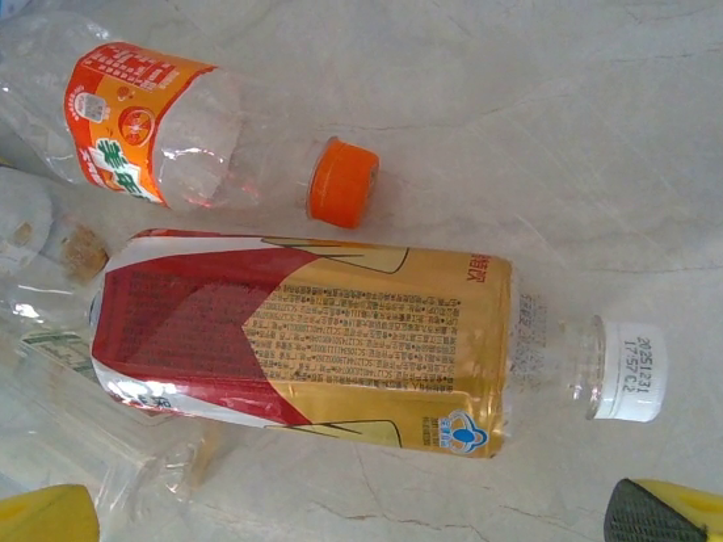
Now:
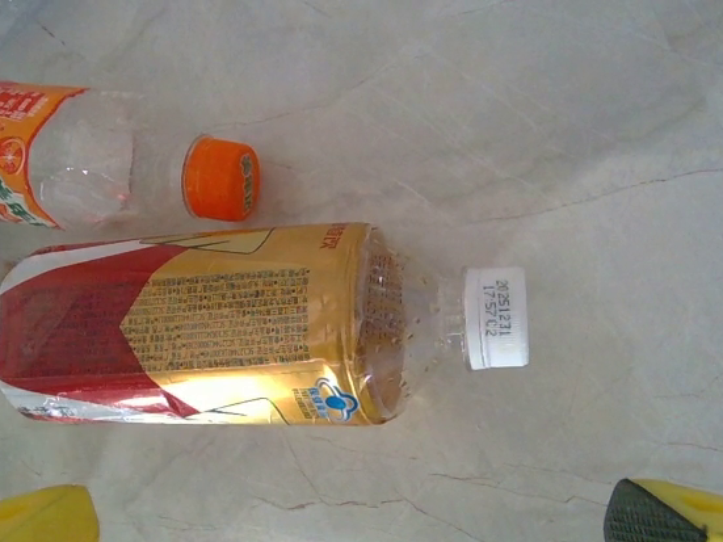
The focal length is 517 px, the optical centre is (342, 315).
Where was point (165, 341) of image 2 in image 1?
[293, 350]
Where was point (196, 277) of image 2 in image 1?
[334, 290]
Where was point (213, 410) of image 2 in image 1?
[327, 423]
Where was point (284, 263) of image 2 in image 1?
[431, 291]
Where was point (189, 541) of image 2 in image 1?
[235, 534]
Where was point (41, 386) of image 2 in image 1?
[145, 375]
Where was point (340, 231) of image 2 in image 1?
[484, 264]
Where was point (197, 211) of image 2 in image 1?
[315, 214]
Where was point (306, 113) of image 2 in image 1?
[432, 130]
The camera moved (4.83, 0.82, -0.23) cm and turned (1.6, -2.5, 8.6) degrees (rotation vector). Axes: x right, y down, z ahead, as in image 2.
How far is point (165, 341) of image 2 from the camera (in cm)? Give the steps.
Match in image 1: (293, 350)
Lens distortion: small
With the camera's turn undone = (293, 350) rotated by (-1.6, 2.5, -8.6) degrees = (322, 370)
Disparity in x = 322 - 165 = 157 px
Pixels from centre = 322 - 342 = -20 px
Depth = (focal length · move right - pixels from centre · move ahead) / disparity = (517 · 4.83 - (-20) · (-0.23)) / 157 = (2497.11 - 4.6) / 157 = 2492.51 / 157 = 15.9 cm
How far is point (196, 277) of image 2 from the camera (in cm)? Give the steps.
Match in image 1: (334, 290)
Lens distortion: small
With the camera's turn undone = (334, 290) rotated by (-1.6, 2.5, -8.6) degrees = (354, 304)
Disparity in x = 354 - 196 = 158 px
Pixels from centre = 354 - 342 = 12 px
Depth = (focal length · move right - pixels from centre · move ahead) / disparity = (517 · 4.83 - 12 · (-0.23)) / 158 = (2497.11 - (-2.76)) / 158 = 2499.87 / 158 = 15.8 cm
